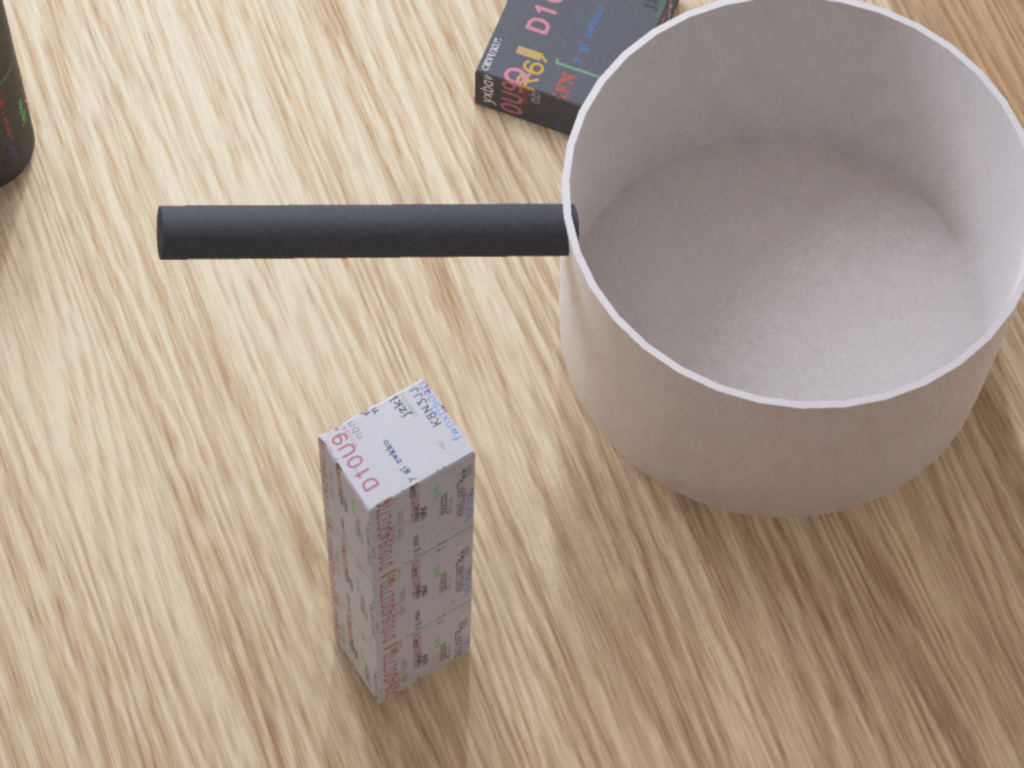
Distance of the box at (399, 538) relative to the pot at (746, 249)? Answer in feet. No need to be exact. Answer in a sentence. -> A straight line from the pot at (746, 249) to the box at (399, 538) would be 1 foot long.
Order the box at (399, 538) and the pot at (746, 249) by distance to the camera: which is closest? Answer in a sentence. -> Of the box at (399, 538) and the pot at (746, 249), the camera is closer to the box.
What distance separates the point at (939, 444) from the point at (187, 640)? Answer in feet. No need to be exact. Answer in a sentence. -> The point at (187, 640) lies at a distance from the point at (939, 444) of about 1 foot.
